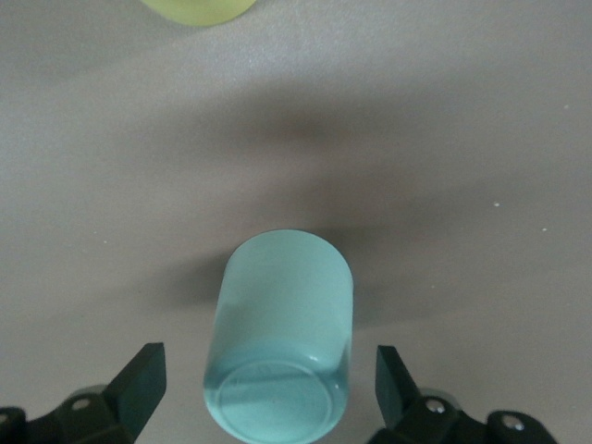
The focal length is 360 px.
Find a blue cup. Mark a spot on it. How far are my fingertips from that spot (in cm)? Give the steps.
Where the fingertips would meet: at (274, 353), depth ≈ 16.4 cm
Blue cup: at (276, 388), depth ≈ 13.2 cm
Forward = object depth - fingertip depth = 13.2 - 16.4 = -3.2 cm
Right of the fingertips ≈ 0.3 cm
Down from the fingertips ≈ 0.1 cm
Total distance = √(forward² + right² + down²) = √((-3.2)² + 0.3² + 0.1²) = 3.2 cm
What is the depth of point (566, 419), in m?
0.248
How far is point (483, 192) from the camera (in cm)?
18.8
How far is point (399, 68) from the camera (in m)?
0.167
